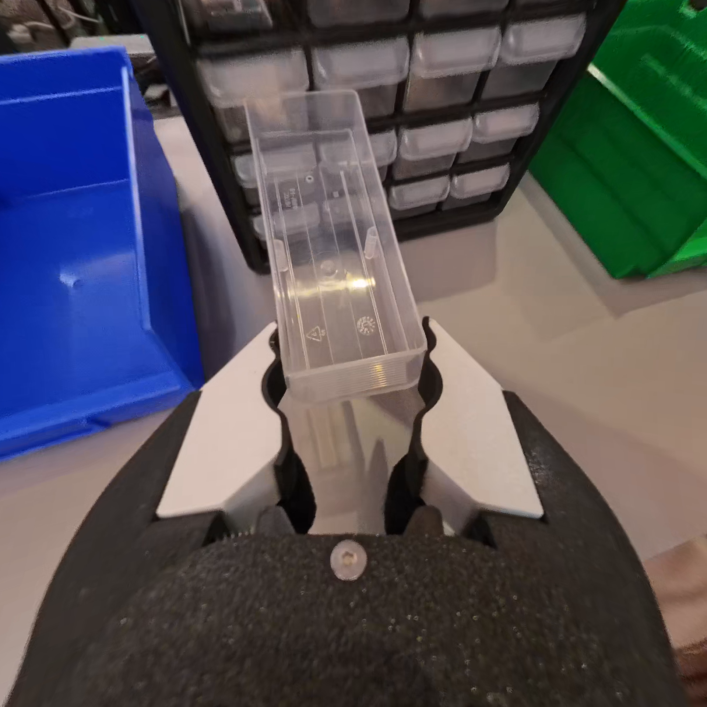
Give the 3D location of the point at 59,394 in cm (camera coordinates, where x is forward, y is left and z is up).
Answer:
(23.1, 22.9, -3.2)

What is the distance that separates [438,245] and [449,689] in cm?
32.0

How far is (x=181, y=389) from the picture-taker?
0.628 feet

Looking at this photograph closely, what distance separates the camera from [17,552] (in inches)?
7.57

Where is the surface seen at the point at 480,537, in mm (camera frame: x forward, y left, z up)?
(62, -27, -39)

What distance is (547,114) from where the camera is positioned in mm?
226

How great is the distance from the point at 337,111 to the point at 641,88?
0.486 meters

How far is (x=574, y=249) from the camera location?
0.312 meters

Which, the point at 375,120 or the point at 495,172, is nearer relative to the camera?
the point at 375,120

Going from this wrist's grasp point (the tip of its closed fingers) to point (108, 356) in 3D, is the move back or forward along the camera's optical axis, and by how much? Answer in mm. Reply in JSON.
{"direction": "forward", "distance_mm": 92}

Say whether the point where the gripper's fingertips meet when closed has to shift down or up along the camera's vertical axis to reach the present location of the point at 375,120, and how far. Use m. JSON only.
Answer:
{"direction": "up", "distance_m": 0.143}

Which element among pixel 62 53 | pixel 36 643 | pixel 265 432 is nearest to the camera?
pixel 36 643

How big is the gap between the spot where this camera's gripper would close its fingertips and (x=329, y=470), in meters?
0.123

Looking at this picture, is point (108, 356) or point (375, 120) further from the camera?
point (108, 356)

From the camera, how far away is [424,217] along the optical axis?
29.6 centimetres

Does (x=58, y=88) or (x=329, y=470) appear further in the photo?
(x=58, y=88)

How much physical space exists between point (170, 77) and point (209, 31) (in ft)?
0.093

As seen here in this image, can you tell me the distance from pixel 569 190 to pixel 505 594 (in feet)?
1.305

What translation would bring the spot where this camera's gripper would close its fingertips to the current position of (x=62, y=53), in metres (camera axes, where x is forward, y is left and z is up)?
(0.087, 0.236, 0.228)

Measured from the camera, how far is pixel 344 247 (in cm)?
15.7

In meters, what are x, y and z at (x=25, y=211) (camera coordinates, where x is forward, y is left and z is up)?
(0.300, 0.332, 0.144)

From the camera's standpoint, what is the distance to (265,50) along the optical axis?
153 millimetres

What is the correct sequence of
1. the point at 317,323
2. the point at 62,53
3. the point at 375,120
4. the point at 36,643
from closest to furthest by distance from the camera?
the point at 36,643, the point at 317,323, the point at 375,120, the point at 62,53

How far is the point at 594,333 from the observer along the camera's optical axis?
0.273 m

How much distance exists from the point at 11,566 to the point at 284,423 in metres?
0.256

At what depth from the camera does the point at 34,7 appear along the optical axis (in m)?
1.685

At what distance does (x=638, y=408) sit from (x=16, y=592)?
0.463 metres
